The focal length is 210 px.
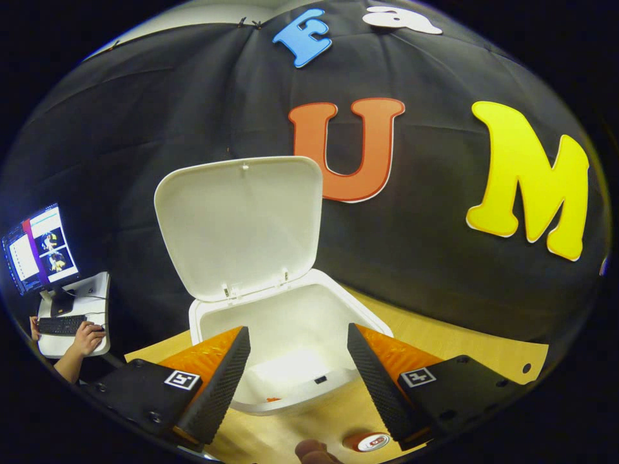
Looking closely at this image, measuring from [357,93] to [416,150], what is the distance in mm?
223

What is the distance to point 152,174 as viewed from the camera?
47.4 cm

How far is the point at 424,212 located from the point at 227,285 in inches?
15.97

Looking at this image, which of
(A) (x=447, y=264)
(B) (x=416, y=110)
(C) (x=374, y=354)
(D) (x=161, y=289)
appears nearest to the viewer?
(C) (x=374, y=354)

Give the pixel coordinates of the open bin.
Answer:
[298,316]

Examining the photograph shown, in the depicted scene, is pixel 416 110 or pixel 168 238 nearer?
pixel 168 238

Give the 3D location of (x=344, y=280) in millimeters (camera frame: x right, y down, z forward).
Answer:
(109, 168, 607)

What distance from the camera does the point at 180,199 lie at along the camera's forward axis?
171 mm

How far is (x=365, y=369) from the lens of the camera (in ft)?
0.319

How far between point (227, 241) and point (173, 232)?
0.066 metres

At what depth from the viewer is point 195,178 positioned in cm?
16.9

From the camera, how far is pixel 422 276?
434 millimetres

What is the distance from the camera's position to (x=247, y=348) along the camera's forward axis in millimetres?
128

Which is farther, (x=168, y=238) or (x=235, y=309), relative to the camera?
(x=235, y=309)

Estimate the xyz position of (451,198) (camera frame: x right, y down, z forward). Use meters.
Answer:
(0.292, -0.080, 0.347)

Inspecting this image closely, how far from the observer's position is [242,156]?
703 mm

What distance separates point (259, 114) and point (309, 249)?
60.2 cm

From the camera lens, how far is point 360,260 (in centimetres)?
53.9
